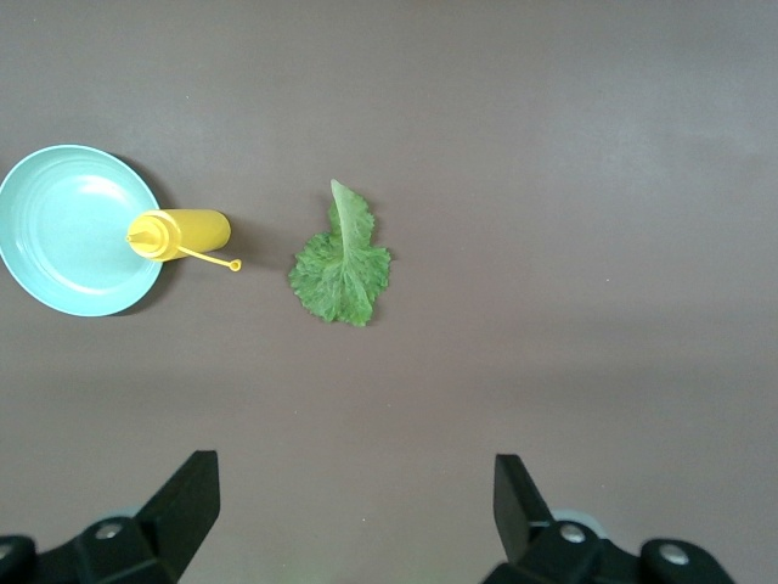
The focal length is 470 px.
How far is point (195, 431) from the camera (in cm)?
61.6
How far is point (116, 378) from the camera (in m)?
0.603
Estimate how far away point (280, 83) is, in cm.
53.6
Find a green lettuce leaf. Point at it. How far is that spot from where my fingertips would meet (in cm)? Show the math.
Where the fingertips would meet: at (361, 465), depth ≈ 16.4 cm
Green lettuce leaf: at (343, 258), depth ≈ 55.8 cm
Ahead = object depth - fingertip depth = 55.8 - 16.4 = 39.4 cm
Right of the fingertips ≈ -4.7 cm
Down from the fingertips ≈ -10.2 cm
Total distance = sqrt(ahead^2 + right^2 + down^2) = sqrt(39.4^2 + (-4.7)^2 + (-10.2)^2) = 41.0 cm
